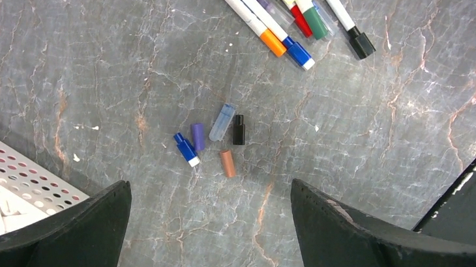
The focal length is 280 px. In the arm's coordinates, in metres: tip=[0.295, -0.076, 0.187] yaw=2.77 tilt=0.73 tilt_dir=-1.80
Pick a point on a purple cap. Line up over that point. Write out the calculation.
Purple cap: at (197, 134)
Going straight down, the gripper lands at: (230, 141)
Error right in the image ≈ -0.036 m
Error up in the image ≈ 0.009 m
Image right, in the arm's axes = (cos(yaw), sin(yaw)) = (cos(2.77), sin(2.77)) = (-0.932, 0.363)
Image up, in the arm's axes = (-sin(yaw), cos(yaw)) = (-0.363, -0.932)
Move = error right × image right + error up × image up = -0.036 × (-0.932, 0.363) + 0.009 × (-0.363, -0.932) = (0.030, -0.021) m
Target = tip + move = (0.295, -0.076) + (0.030, -0.021) = (0.325, -0.097) m
Distance to move = √(0.030² + (-0.021)²) = 0.037 m
Lined up already (within 0.02 m)? 0.037 ≥ 0.02, so no
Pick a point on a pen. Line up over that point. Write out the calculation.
Pen: at (246, 12)
Going straight down, the gripper lands at: (230, 141)
Error right in the image ≈ 0.017 m
Error up in the image ≈ 0.136 m
Image right, in the arm's axes = (cos(yaw), sin(yaw)) = (cos(2.77), sin(2.77)) = (-0.932, 0.363)
Image up, in the arm's axes = (-sin(yaw), cos(yaw)) = (-0.363, -0.932)
Move = error right × image right + error up × image up = 0.017 × (-0.932, 0.363) + 0.136 × (-0.363, -0.932) = (-0.065, -0.121) m
Target = tip + move = (0.295, -0.076) + (-0.065, -0.121) = (0.230, -0.197) m
Distance to move = √((-0.065)² + (-0.121)²) = 0.137 m
Lined up already (within 0.02 m)? 0.137 ≥ 0.02, so no
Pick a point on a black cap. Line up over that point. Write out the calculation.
Black cap: at (359, 41)
Going straight down, the gripper lands at: (230, 141)
Error right in the image ≈ 0.130 m
Error up in the image ≈ 0.104 m
Image right, in the arm's axes = (cos(yaw), sin(yaw)) = (cos(2.77), sin(2.77)) = (-0.932, 0.363)
Image up, in the arm's axes = (-sin(yaw), cos(yaw)) = (-0.363, -0.932)
Move = error right × image right + error up × image up = 0.130 × (-0.932, 0.363) + 0.104 × (-0.363, -0.932) = (-0.159, -0.050) m
Target = tip + move = (0.295, -0.076) + (-0.159, -0.050) = (0.136, -0.126) m
Distance to move = √((-0.159)² + (-0.050)²) = 0.167 m
Lined up already (within 0.02 m)? 0.167 ≥ 0.02, so no
